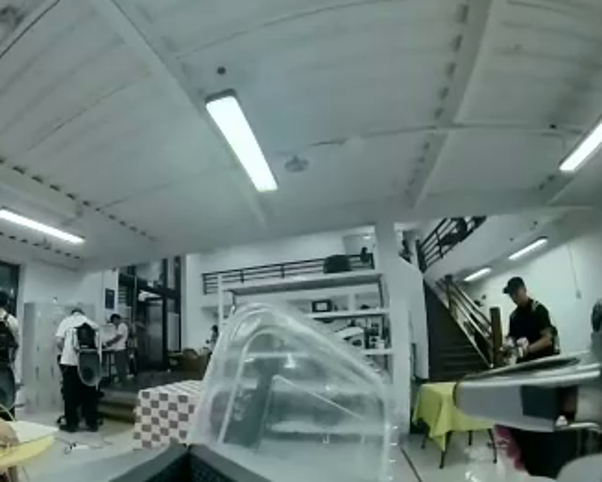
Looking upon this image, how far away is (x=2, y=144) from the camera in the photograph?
157.2 centimetres

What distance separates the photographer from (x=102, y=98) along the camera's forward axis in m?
1.708

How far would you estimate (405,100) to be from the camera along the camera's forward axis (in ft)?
8.043

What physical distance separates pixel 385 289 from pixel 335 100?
233.6 centimetres

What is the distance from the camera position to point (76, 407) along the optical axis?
233.1cm

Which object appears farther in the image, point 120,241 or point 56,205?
point 120,241

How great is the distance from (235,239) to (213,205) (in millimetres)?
862

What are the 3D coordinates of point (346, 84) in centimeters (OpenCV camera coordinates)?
(39.7, -119.5, 221.6)

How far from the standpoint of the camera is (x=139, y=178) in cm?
270.9

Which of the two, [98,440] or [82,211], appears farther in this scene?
[82,211]

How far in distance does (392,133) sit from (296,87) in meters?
1.120

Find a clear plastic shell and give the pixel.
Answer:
[294,379]

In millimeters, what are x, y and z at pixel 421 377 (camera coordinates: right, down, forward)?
(2550, 2512, 5324)

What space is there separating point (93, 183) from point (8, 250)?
94.81 inches

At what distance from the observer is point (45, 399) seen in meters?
2.535

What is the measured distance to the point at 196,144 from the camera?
2496 mm

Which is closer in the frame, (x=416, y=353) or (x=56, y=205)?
(x=56, y=205)

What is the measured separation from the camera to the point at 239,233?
4358 mm
